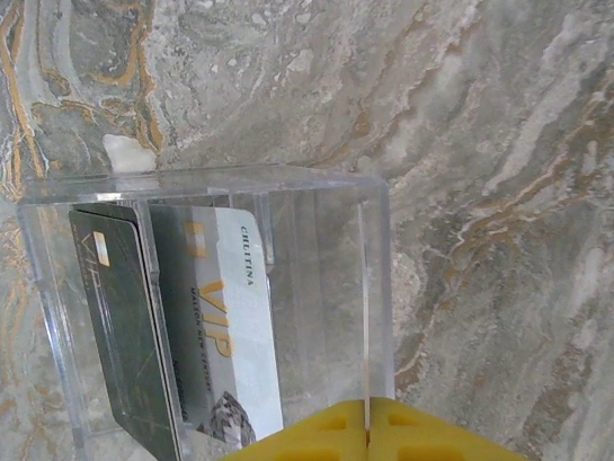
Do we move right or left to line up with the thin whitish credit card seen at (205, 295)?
left
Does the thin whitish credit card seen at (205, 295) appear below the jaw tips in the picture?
nope
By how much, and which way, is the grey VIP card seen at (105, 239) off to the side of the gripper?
7.8 cm to the left
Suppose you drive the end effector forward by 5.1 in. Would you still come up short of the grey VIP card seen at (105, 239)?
nope
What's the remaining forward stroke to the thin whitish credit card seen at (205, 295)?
4.2 cm
